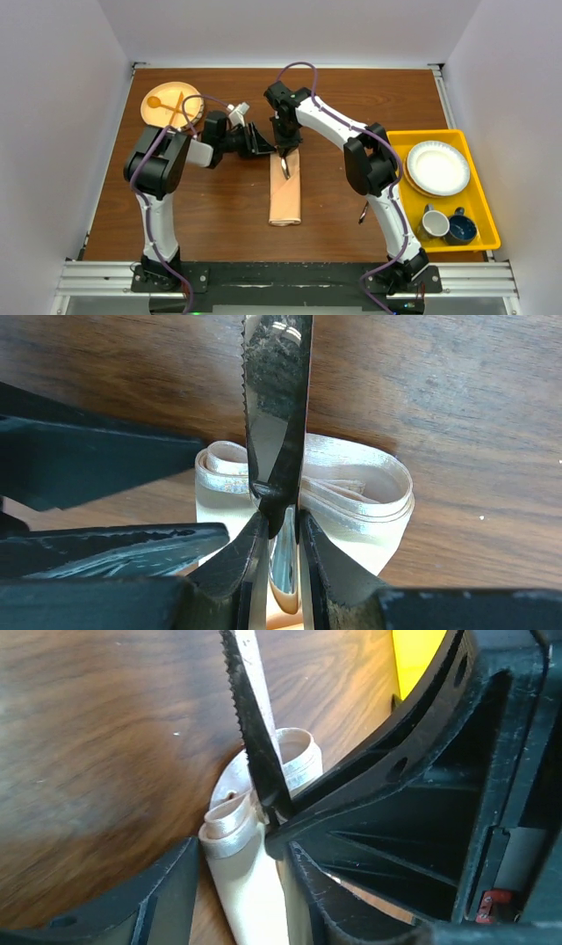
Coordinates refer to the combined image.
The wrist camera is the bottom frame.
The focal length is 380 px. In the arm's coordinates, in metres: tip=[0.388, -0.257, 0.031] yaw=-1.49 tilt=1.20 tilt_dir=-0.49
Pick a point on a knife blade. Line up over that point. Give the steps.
Knife blade: pixel (246, 716)
Where the gripper would land: (231, 847)
Error right in the image: about -0.011 m, after correcting for the viewing angle (in raw pixels, the point is right of the landing spot)
Error up in the image: about 0.049 m
Image right, in the arm's axes = (cos(yaw), sin(yaw)) = (cos(-1.49), sin(-1.49)) = (0.081, -0.997)
Image up, in the arm's axes = (-sin(yaw), cos(yaw)) = (0.997, 0.081)
Move = error right * image right + error up * image up = -0.011 * (0.081, -0.997) + 0.049 * (0.997, 0.081) = (0.048, 0.015) m
Target = tip + move = (0.388, -0.257) + (0.048, 0.015) = (0.436, -0.242) m
Length of the move = sqrt(0.048^2 + 0.015^2) = 0.050 m
Lined up before the move (within 0.02 m)? 0.050 >= 0.02, so no
